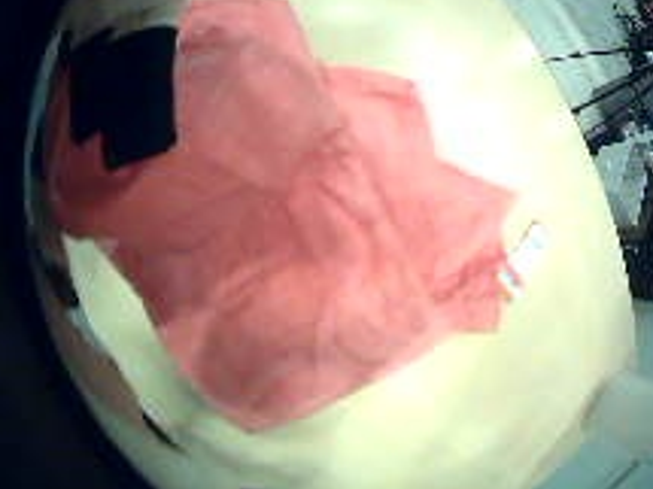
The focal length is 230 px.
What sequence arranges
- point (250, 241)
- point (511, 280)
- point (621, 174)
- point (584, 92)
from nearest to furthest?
point (250, 241)
point (511, 280)
point (621, 174)
point (584, 92)

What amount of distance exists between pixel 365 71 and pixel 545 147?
0.222m

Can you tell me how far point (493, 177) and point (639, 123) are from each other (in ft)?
5.806

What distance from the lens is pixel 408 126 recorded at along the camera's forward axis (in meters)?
0.155

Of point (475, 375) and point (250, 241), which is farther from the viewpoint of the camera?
point (475, 375)

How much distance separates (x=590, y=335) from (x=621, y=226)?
1.056 metres

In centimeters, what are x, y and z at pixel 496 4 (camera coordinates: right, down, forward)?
(18.8, -31.7, 13.0)

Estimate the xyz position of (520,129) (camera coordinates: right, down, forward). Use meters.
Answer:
(0.200, -0.119, 0.158)

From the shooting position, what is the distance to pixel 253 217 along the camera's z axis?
141 mm

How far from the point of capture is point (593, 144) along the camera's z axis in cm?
65.8

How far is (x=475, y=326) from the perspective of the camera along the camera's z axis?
0.165 m

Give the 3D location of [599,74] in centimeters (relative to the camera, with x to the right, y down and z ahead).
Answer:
(223.3, -140.7, 56.7)

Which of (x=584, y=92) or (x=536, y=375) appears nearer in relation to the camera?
(x=536, y=375)

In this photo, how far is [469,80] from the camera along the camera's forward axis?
6.19 inches

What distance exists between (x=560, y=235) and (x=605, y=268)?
141 mm

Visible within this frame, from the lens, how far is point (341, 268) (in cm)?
14.6

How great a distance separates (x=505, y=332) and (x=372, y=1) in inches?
15.35

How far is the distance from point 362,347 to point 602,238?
0.353 meters

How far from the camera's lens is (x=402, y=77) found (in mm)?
151

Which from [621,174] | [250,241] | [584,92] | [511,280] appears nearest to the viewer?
[250,241]

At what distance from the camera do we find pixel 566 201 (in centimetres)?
16.3

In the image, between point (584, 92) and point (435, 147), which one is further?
point (584, 92)

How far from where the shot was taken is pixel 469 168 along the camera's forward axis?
17.1 cm
